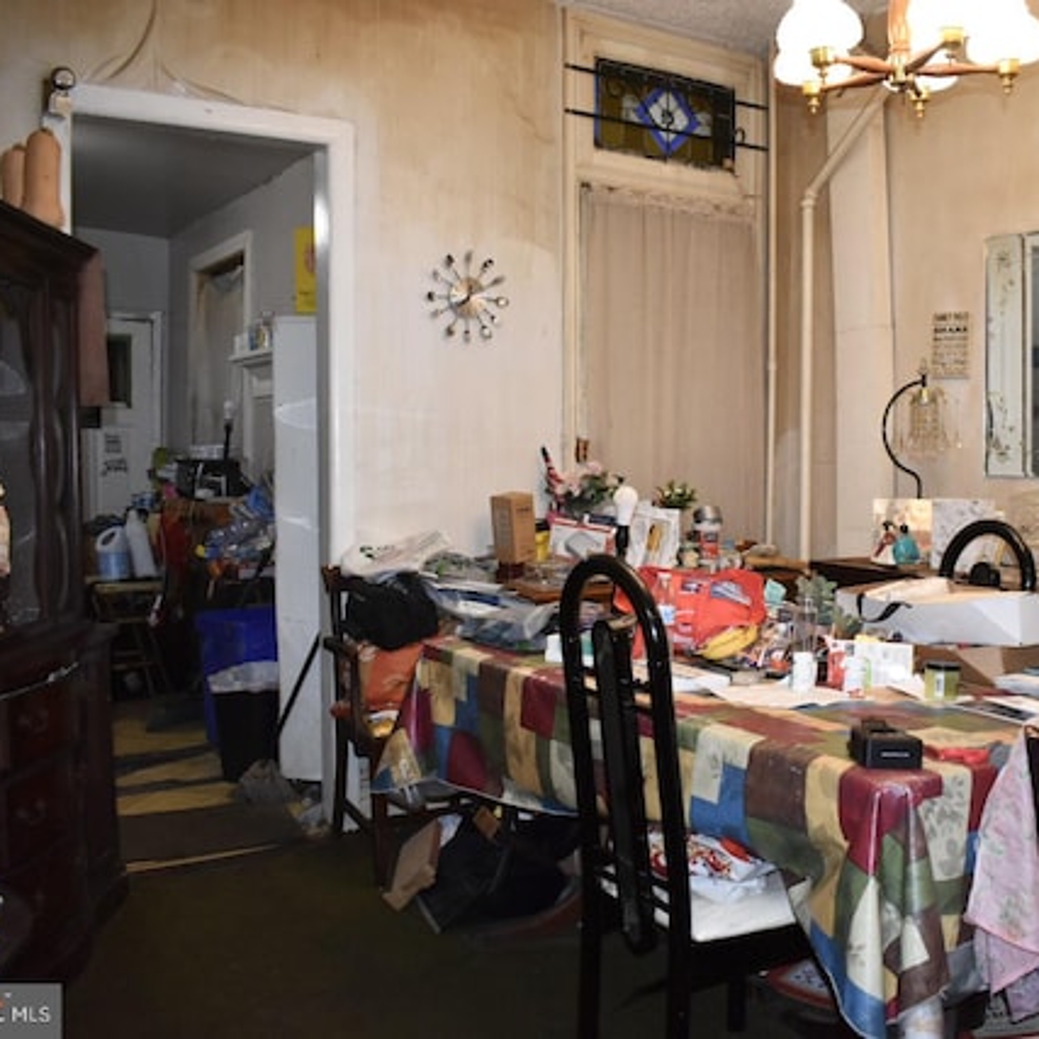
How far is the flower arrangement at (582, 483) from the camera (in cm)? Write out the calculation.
Edge pixels: (543, 481), (624, 481)
True size ≈ 31.1 cm
Apparent size = 624 - 543 = 81 px
Focal length ≈ 1160 px
Distance from the camera = focal length * true size / apparent size = 1160 * 31.1 / 81 = 445.4 cm
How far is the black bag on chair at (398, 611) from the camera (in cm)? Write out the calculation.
Edge pixels: (345, 613), (440, 613)
True size ≈ 30.1 cm
Apparent size = 440 - 345 = 95 px
Distance from the camera = focal length * true size / apparent size = 1160 * 30.1 / 95 = 367.5 cm
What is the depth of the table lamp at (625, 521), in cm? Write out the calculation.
Edge pixels: (626, 483), (626, 560)
True size ≈ 28.5 cm
Apparent size = 560 - 483 = 77 px
Distance from the camera = focal length * true size / apparent size = 1160 * 28.5 / 77 = 429.4 cm
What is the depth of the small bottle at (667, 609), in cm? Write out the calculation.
Edge pixels: (664, 570), (668, 637)
True size ≈ 16.8 cm
Apparent size = sqrt((668 - 664)^2 + (637 - 570)^2) = 67 px
Distance from the camera = focal length * true size / apparent size = 1160 * 16.8 / 67 = 290.9 cm
